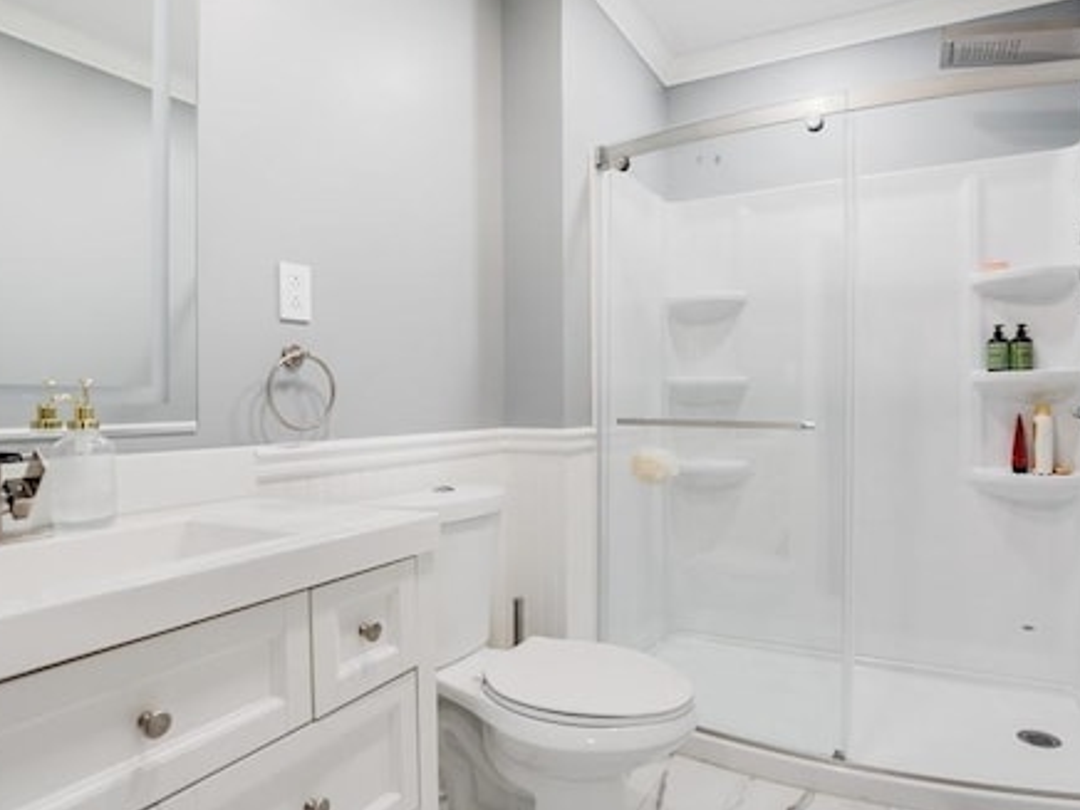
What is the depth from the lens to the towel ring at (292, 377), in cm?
144.9
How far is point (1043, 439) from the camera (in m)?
2.27
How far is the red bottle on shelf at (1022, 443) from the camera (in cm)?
232.4
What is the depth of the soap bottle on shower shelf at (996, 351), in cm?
231.6
